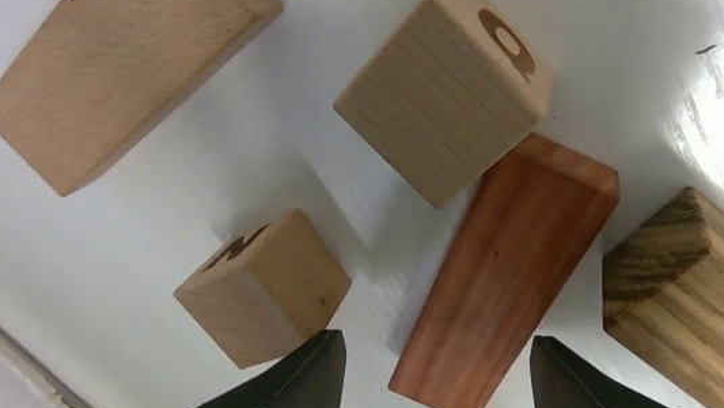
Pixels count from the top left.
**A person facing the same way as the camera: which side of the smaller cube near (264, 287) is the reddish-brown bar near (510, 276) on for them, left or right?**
right

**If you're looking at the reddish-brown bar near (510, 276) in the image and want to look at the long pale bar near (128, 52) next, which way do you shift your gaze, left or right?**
left

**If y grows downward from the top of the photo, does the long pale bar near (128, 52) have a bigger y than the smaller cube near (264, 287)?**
no

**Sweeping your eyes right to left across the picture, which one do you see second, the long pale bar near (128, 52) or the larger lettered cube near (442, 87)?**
the long pale bar

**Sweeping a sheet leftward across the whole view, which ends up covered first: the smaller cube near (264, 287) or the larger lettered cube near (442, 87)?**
the larger lettered cube

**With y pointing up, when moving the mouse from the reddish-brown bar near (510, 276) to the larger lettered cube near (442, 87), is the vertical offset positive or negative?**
positive

